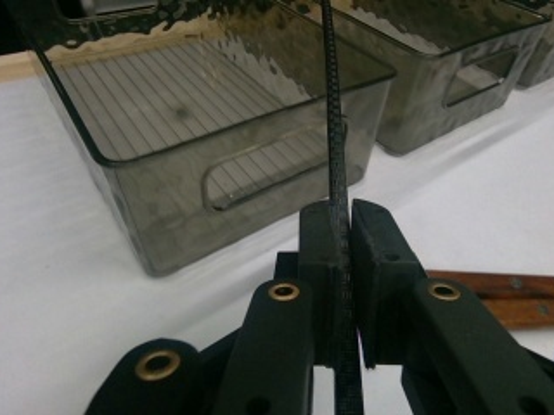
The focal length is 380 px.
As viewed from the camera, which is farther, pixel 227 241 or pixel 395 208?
pixel 395 208

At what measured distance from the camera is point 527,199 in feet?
0.80

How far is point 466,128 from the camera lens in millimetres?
298

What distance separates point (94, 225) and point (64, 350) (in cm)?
7.1

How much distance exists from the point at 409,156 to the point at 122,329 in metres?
0.21

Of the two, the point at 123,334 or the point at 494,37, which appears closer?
the point at 123,334

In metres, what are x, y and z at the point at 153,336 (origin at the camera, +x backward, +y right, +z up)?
(-0.175, -0.056, -0.059)

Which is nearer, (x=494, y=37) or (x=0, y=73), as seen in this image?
(x=494, y=37)

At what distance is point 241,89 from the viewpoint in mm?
320

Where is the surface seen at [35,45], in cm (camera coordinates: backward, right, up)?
(-19.8, -12.1, 8.1)

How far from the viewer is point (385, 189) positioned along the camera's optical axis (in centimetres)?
24.5

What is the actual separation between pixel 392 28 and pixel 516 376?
1.417 feet

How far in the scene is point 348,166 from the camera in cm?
22.9

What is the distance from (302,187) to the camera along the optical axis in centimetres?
21.3

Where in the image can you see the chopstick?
[333,130]

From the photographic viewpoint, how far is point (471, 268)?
0.20 meters

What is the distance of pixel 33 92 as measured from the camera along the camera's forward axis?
0.993ft

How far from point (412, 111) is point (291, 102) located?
0.314ft
